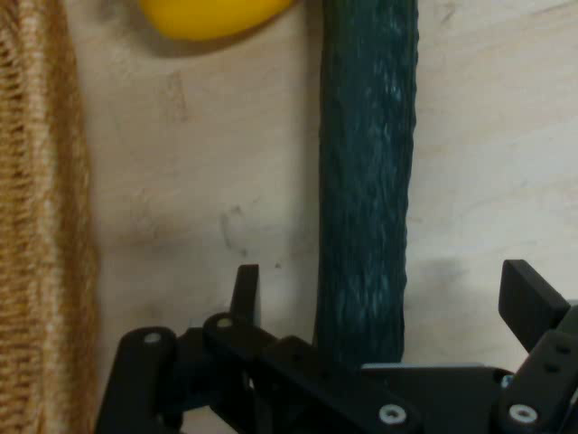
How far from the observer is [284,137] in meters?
0.257

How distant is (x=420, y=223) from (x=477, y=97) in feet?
0.208

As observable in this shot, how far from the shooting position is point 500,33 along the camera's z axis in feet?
0.828

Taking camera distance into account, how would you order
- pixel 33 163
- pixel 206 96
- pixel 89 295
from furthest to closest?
pixel 206 96 → pixel 89 295 → pixel 33 163

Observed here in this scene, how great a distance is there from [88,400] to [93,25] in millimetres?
178

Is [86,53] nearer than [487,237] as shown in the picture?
No

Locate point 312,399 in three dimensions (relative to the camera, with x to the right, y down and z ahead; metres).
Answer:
(0.004, 0.034, 0.103)

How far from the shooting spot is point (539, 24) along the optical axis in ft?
0.823

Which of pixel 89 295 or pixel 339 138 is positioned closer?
pixel 339 138

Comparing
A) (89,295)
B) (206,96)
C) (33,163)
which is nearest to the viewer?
(33,163)

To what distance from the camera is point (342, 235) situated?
20.1 centimetres

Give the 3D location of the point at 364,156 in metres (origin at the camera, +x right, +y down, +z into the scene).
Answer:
(0.027, -0.022, 0.200)

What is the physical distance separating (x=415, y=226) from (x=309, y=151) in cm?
6.0

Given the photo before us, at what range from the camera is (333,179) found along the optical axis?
0.204 meters

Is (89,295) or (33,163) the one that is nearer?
(33,163)

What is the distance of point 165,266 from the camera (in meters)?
0.256

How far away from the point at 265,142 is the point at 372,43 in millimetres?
76

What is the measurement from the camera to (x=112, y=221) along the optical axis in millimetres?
261

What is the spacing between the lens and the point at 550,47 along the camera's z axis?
9.80 inches

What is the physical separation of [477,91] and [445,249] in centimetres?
7.3

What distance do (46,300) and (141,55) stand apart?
0.425ft

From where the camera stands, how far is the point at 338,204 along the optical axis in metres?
0.202

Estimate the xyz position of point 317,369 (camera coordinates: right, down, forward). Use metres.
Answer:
(0.006, 0.031, 0.109)
